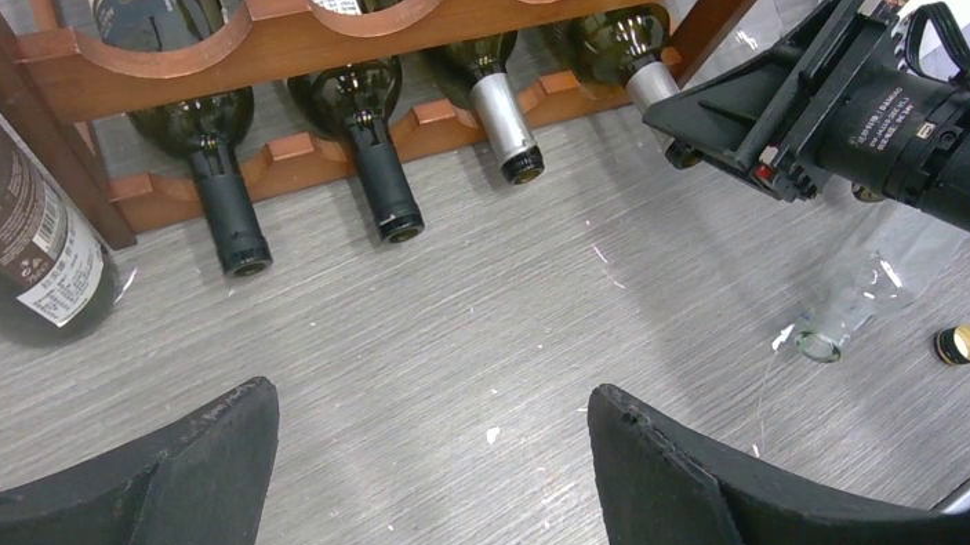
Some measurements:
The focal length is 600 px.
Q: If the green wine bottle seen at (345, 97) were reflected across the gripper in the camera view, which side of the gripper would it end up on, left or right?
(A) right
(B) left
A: A
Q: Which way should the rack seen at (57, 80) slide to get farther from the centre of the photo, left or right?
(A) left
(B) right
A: A
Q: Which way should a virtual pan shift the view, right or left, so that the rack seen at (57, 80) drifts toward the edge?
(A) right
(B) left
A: A
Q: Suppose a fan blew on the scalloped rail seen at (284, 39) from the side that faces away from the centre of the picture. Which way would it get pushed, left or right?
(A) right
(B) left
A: A
